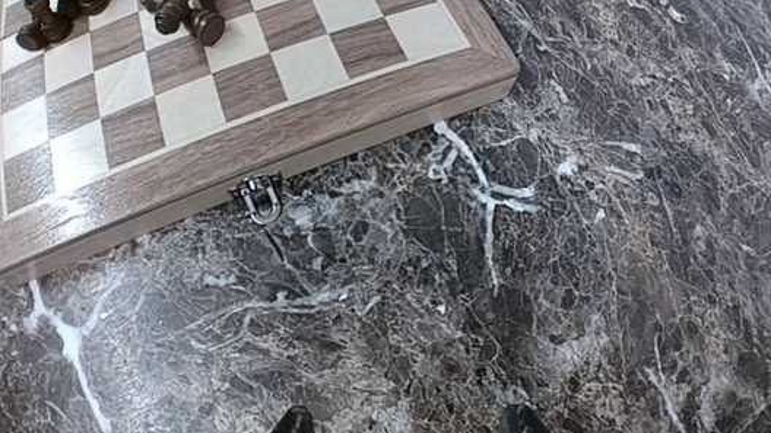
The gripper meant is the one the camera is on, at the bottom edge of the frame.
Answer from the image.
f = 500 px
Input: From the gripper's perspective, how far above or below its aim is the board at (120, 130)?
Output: 16 mm up.
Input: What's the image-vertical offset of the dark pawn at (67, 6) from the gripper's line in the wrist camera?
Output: 76 mm up.
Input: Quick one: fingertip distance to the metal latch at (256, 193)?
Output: About 155 mm.
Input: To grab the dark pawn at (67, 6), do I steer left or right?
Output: Left.
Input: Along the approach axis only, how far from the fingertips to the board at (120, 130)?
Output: About 138 mm.
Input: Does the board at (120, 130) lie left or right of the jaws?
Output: Left.
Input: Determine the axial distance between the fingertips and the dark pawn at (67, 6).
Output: About 181 mm.
